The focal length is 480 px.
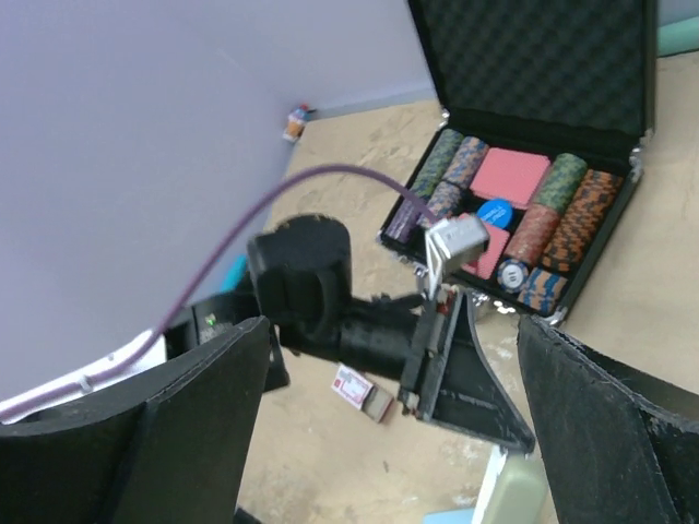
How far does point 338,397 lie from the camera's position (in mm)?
677

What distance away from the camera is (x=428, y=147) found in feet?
2.268

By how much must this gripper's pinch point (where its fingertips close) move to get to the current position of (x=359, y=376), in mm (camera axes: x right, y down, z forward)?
(3, 128, 503)

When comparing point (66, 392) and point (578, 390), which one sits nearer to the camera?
point (578, 390)

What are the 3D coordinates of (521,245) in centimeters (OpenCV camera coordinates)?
(19.6, -1.9, 52.3)

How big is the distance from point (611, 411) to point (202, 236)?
3.032ft

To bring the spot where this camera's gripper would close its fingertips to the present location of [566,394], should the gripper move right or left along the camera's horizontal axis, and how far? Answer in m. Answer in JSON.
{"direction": "right", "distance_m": 0.037}

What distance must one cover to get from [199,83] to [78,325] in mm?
477

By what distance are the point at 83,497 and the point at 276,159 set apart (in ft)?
3.344

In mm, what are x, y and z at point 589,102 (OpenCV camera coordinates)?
(264, -176, 499)

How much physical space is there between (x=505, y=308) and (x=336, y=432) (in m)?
0.299

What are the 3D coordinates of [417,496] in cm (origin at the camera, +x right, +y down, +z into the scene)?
(8.0, 27.3, 54.2)

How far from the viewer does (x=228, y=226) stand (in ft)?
3.209

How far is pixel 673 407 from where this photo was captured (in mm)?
72

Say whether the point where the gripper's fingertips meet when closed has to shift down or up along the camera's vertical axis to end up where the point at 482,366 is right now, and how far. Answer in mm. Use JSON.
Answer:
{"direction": "down", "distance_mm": 48}

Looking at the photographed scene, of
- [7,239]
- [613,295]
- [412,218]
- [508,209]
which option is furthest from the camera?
[7,239]

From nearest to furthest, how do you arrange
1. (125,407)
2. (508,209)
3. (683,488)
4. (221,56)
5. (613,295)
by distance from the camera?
1. (683,488)
2. (125,407)
3. (613,295)
4. (508,209)
5. (221,56)

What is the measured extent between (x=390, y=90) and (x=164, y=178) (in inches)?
17.18

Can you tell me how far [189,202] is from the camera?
91.9 cm

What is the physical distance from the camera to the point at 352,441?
0.632 m

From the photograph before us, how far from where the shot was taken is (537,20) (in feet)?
1.593

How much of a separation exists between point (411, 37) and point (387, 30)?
39 mm

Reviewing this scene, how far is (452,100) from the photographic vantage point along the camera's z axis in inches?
26.30

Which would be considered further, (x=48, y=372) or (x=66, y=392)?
(x=48, y=372)

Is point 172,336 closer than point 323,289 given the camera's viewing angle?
No

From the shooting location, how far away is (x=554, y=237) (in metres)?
0.508

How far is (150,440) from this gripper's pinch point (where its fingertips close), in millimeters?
80
